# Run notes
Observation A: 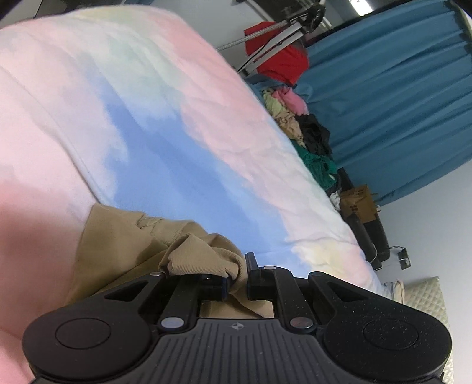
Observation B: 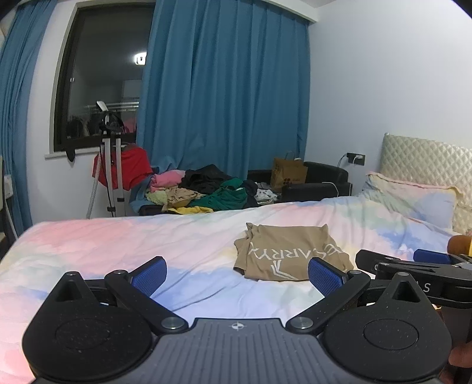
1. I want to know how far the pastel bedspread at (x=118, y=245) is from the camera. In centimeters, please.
Roughly 52.9 centimetres from the viewpoint.
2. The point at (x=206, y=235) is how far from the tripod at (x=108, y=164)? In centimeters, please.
~76.5 centimetres
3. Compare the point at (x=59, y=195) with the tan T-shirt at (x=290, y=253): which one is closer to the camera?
The tan T-shirt at (x=290, y=253) sits closer.
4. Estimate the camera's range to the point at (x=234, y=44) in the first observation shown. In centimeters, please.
Estimated at 85.8 centimetres.
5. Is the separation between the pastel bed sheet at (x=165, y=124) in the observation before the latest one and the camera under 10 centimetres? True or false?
false
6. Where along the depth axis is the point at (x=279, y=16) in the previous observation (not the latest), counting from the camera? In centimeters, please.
The point at (x=279, y=16) in the previous observation (not the latest) sits about 104.7 centimetres away.
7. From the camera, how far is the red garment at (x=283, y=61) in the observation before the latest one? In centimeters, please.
Its depth is about 97.6 centimetres.
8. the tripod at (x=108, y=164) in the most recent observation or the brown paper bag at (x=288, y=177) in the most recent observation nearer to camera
The tripod, by the look of it.
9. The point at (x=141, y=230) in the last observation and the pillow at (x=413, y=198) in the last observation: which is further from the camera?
the pillow at (x=413, y=198) in the last observation
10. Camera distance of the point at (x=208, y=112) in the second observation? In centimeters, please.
Close to 167.3 centimetres.
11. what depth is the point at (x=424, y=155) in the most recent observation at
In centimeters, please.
It's about 96.0 centimetres away.
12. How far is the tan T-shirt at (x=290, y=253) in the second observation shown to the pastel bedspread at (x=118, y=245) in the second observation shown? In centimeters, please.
Looks like 45.3 centimetres.
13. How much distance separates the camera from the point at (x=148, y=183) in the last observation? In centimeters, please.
144.3 centimetres or so.
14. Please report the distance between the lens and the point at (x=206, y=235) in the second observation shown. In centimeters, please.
The point at (x=206, y=235) in the second observation shown sits about 64.4 centimetres away.
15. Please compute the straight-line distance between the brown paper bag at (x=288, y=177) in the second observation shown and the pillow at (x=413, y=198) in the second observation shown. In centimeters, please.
Somewhere around 106.5 centimetres.
